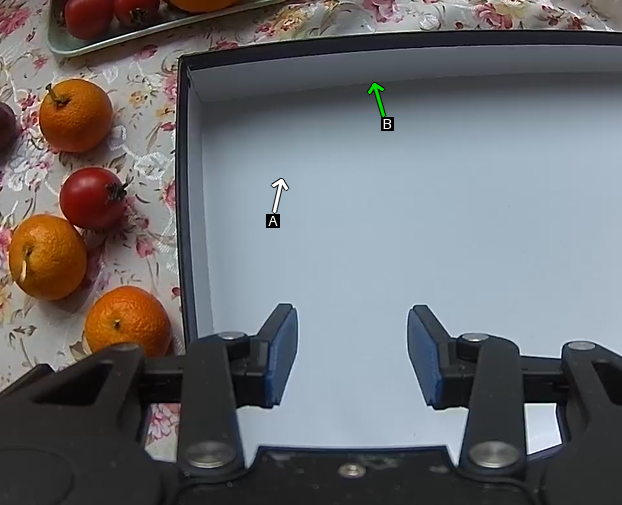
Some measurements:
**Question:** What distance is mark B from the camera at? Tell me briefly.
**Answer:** The depth at mark B is 262mm.

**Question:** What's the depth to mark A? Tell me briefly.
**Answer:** In camera coordinates, mark A has a depth of 247mm.

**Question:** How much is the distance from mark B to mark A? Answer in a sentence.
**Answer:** The direct distance between mark B and mark A works out to 78mm.

